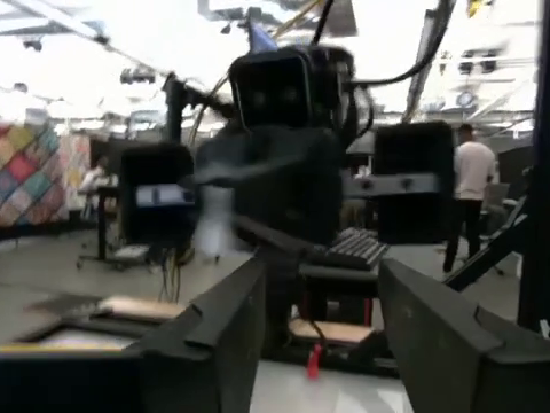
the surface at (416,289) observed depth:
8.2 cm
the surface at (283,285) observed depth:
54.9 cm
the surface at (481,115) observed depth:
433.6 cm
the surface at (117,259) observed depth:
440.6 cm
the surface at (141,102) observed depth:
502.4 cm
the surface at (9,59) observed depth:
469.8 cm
